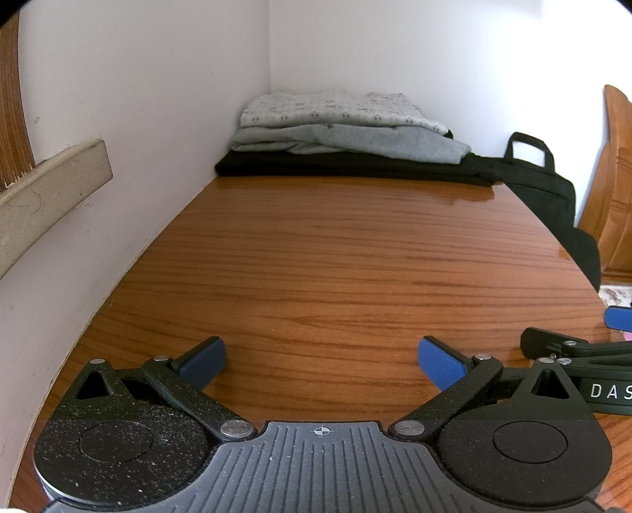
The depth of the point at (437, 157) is 343 mm.
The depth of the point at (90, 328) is 144 mm.
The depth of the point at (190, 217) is 258 mm.
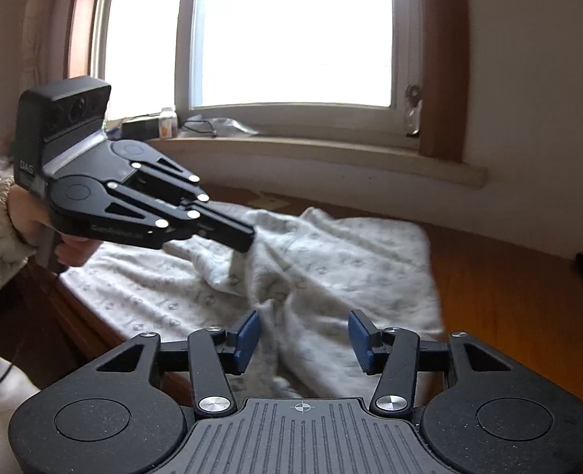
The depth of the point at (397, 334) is 91 mm.
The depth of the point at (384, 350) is 89 mm.
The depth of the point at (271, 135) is 690 mm.
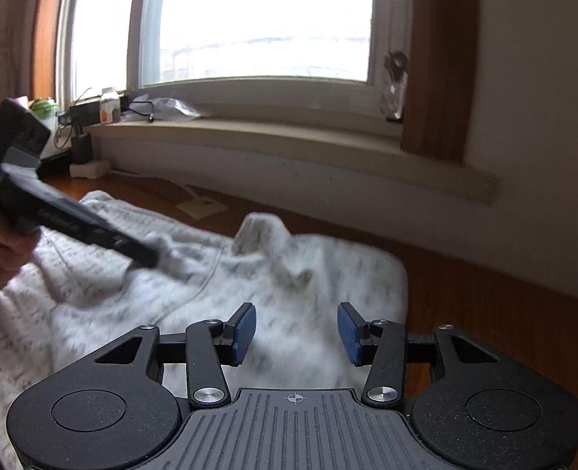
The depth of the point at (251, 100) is 512 mm.
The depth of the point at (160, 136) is 474 mm.
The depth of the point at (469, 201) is 307 mm.
